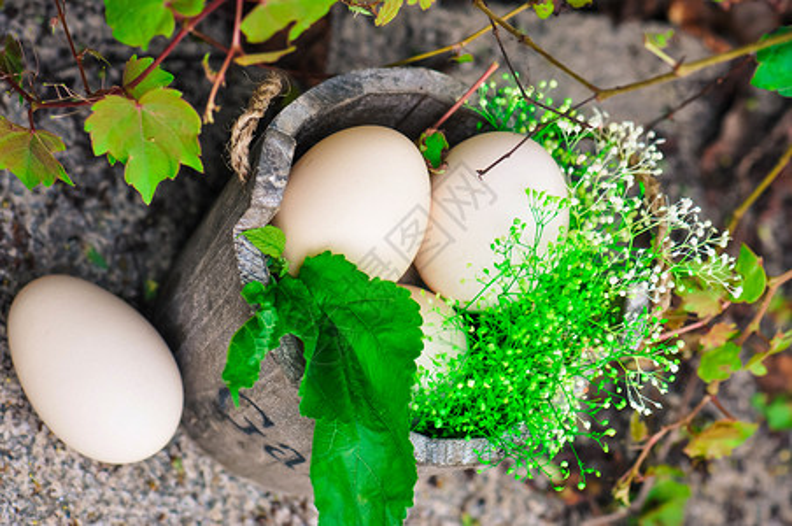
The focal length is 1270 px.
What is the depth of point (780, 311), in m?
0.542
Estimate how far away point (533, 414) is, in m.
0.360
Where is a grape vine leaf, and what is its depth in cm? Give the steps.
Location: (148, 135)
Edge pixels: (88, 118), (200, 153)
Size in pixels = √((200 - 88)² + (153 - 118)²) = 117 px
Actual size ≈ 3.0 cm
Depth = focal length × actual size / size in pixels = 1270 × 3.0 / 117 = 32.6 cm
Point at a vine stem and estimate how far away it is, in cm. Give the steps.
Location: (659, 437)
Edge pixels: (617, 483), (712, 395)
Size in pixels = √((712 - 617)² + (483 - 395)²) = 129 px
Actual size ≈ 4.4 cm
Depth = focal length × actual size / size in pixels = 1270 × 4.4 / 129 = 43.3 cm
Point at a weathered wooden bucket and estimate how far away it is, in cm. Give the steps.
Location: (235, 262)
Edge pixels: (225, 465), (354, 72)
Size in pixels = √((354 - 225)² + (465 - 72)²) = 414 px
Actual size ≈ 12.0 cm
Depth = focal length × actual size / size in pixels = 1270 × 12.0 / 414 = 36.8 cm
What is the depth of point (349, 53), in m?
0.463
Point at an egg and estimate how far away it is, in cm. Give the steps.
Location: (93, 369)
Edge pixels: (25, 286), (160, 447)
Size in pixels = √((160 - 25)² + (447 - 286)²) = 210 px
Actual size ≈ 5.9 cm
Depth = focal length × actual size / size in pixels = 1270 × 5.9 / 210 = 35.7 cm
